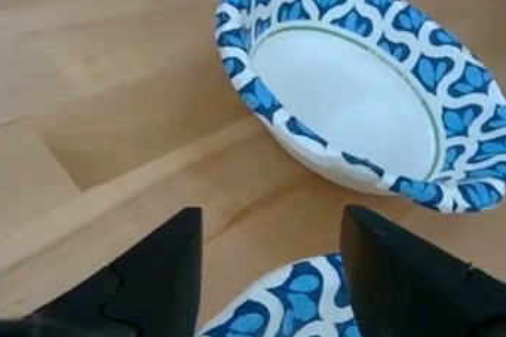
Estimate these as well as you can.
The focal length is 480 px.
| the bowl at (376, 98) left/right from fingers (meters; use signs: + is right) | +0.08 |
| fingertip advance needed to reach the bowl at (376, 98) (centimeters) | 20 |
